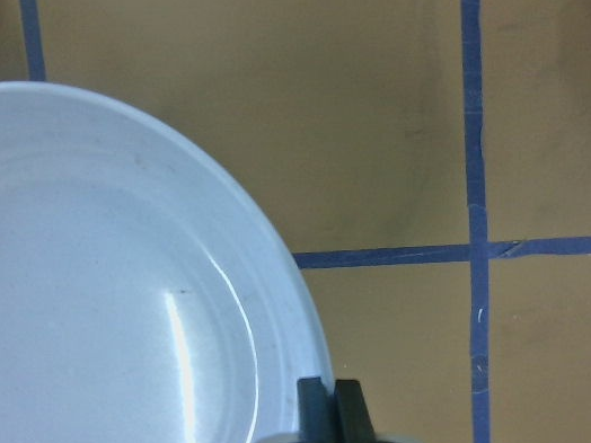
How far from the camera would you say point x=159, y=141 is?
about 19.0 cm
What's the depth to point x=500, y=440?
about 30.9 cm
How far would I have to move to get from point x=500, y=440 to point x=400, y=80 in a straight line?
about 21.8 cm
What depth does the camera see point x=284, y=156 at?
about 29.4 cm
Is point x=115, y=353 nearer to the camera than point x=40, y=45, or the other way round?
point x=115, y=353
